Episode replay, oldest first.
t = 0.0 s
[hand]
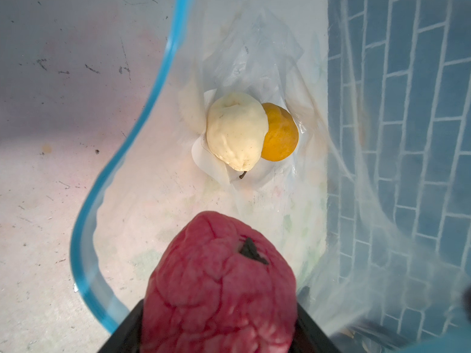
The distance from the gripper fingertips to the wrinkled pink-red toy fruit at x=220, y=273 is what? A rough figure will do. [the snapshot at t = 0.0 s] about 35 millimetres
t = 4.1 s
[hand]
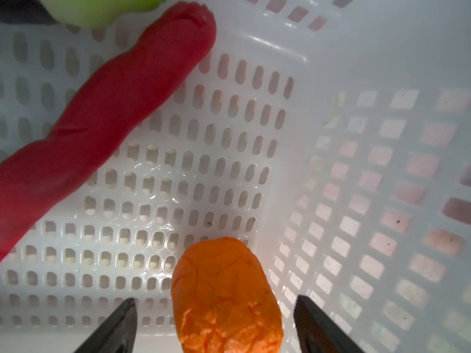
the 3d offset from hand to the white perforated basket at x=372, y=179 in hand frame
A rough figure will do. right: 65 millimetres / up: 54 millimetres / forward: 13 millimetres
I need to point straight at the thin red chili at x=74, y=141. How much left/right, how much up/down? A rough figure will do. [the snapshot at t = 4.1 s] left: 57 millimetres / up: 66 millimetres
